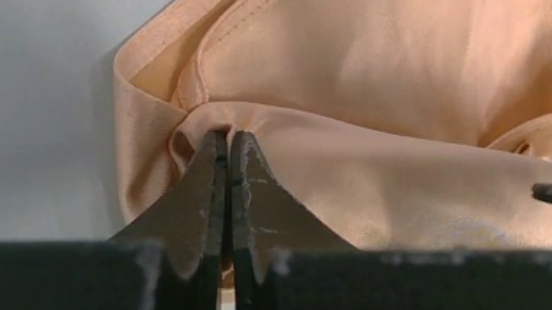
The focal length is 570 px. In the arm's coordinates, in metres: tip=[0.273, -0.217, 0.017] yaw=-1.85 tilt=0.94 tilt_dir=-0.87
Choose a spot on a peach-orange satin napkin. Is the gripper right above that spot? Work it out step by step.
Peach-orange satin napkin: at (402, 63)
Where the gripper would land: (205, 133)
Offset right in the image: about 0.085 m
Offset up in the image: about 0.012 m
Image right, in the arm's axes = (cos(yaw), sin(yaw)) = (cos(-1.85), sin(-1.85)) = (-0.276, -0.961)
Image up, in the arm's axes = (-sin(yaw), cos(yaw)) = (0.961, -0.276)
Move = offset right * image right + offset up * image up = 0.085 * (-0.276, -0.961) + 0.012 * (0.961, -0.276) = (-0.012, -0.085) m
New position = tip + move = (0.273, -0.217) + (-0.012, -0.085) = (0.261, -0.302) m
Length of the move = sqrt((-0.012)^2 + (-0.085)^2) = 0.086 m
Lined up (within 0.02 m)? 0.086 >= 0.02, so no
